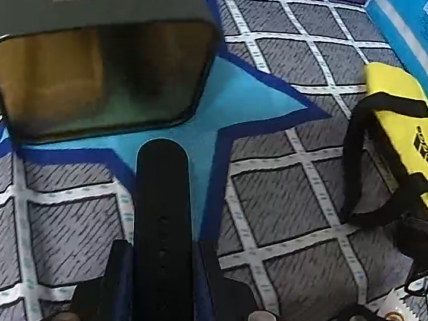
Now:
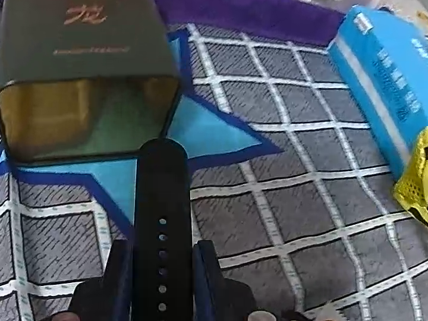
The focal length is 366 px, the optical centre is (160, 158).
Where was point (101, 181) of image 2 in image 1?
[124, 156]
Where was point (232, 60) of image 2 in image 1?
[265, 16]
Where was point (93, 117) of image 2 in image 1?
[110, 81]
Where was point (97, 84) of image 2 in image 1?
[112, 40]
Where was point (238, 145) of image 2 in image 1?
[282, 110]
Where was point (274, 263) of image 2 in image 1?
[333, 247]
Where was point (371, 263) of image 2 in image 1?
out of view
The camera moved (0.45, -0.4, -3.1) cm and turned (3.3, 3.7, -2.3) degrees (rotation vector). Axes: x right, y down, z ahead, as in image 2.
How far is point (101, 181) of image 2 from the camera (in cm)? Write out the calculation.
Match in image 1: (124, 156)
Lens distortion: small
With the camera's turn undone = (124, 156) rotated by (-3.3, -3.7, 2.3) degrees = (100, 175)
Parallax in y = 175 - 181 = -6 px, too small to triangulate
Estimated depth ≈ 18.3 cm
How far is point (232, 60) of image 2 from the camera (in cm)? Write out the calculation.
Match in image 1: (265, 16)
Lens distortion: too large to triangulate
Estimated depth ≈ 25.0 cm
